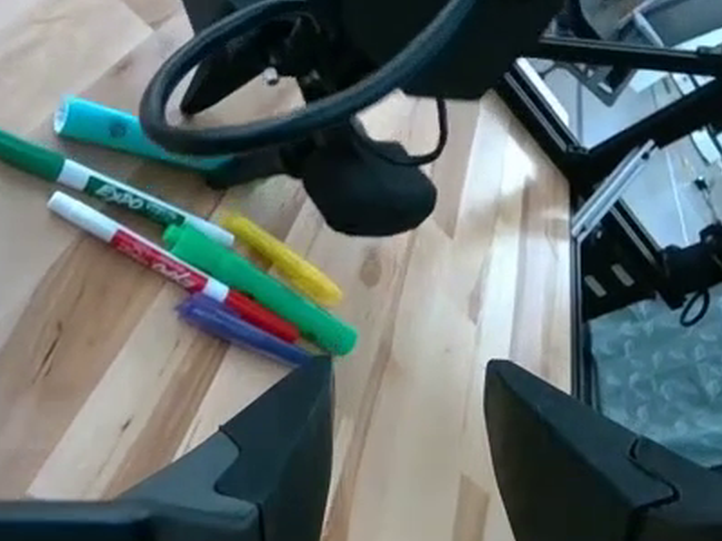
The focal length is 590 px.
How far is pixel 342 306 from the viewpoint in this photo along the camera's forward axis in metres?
0.368

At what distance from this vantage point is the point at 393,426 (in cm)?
35.6

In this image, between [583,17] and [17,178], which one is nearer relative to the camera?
[17,178]

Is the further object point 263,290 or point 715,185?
point 715,185

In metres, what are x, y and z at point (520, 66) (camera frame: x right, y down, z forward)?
(0.200, -0.256, 0.738)

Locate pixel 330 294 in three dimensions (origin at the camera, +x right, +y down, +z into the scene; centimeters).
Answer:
(-1.8, 1.4, 35.1)

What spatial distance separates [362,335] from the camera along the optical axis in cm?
36.9

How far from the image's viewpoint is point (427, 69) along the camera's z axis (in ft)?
0.600

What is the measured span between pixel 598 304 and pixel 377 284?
0.597 metres

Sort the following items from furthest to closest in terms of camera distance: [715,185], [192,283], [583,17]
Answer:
[715,185], [583,17], [192,283]

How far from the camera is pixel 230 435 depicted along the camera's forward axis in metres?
0.072

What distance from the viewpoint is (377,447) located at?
1.109 feet

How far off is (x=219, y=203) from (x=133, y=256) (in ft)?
0.220

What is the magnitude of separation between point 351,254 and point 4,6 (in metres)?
0.231

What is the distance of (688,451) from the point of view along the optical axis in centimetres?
221.0

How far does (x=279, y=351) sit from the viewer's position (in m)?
0.311

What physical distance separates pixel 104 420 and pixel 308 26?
178mm

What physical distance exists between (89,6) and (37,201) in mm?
132

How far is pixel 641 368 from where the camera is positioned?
2.541 meters

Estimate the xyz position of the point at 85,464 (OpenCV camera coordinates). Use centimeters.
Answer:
(-10.7, 7.6, 22.7)

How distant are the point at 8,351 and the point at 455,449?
0.271 meters

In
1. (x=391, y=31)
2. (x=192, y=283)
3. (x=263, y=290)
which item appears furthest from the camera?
(x=263, y=290)

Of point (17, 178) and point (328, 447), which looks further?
point (17, 178)
